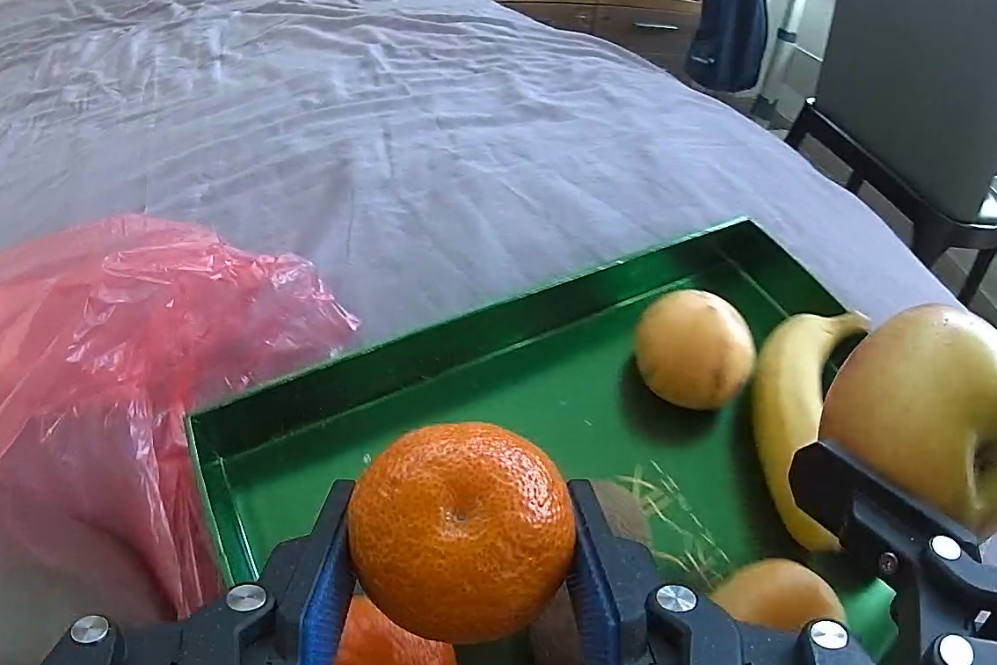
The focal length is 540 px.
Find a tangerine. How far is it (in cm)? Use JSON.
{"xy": [461, 522], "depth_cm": 9.1}
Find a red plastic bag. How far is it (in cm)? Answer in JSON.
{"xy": [55, 363], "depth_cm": 15.7}
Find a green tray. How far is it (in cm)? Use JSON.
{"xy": [543, 363], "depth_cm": 23.1}
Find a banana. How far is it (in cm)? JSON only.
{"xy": [788, 391], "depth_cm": 19.0}
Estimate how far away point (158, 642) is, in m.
0.067
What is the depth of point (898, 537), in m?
0.074
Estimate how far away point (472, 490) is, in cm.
9.3
